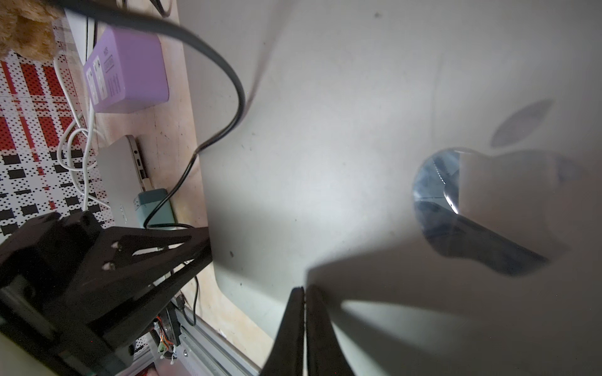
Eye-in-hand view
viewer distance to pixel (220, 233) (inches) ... 5.9
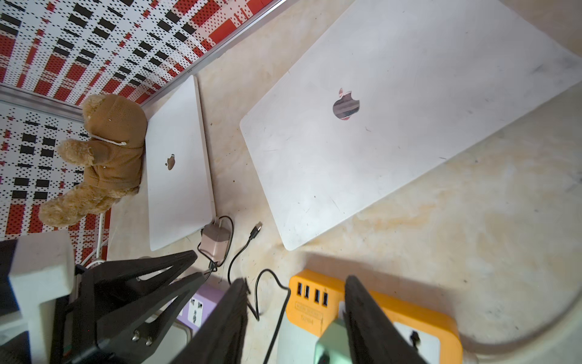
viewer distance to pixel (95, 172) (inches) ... 17.8
